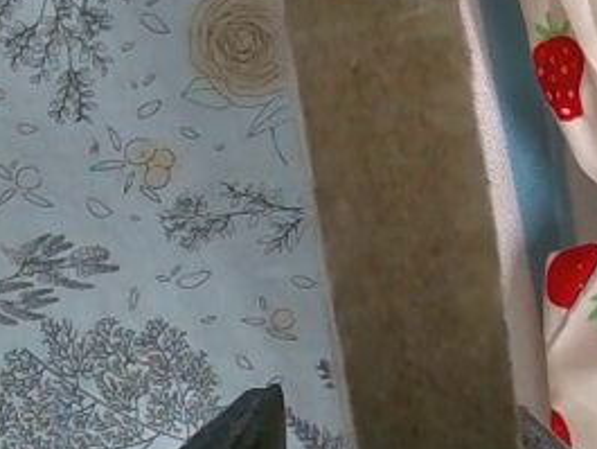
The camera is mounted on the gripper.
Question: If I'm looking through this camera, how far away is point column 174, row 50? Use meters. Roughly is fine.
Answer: 0.33

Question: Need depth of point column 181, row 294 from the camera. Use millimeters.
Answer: 326

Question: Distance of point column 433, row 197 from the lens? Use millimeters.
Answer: 83

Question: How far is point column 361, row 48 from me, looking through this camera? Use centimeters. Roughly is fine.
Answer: 8

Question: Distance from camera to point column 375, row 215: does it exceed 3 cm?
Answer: yes

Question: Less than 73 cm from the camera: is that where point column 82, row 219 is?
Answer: yes

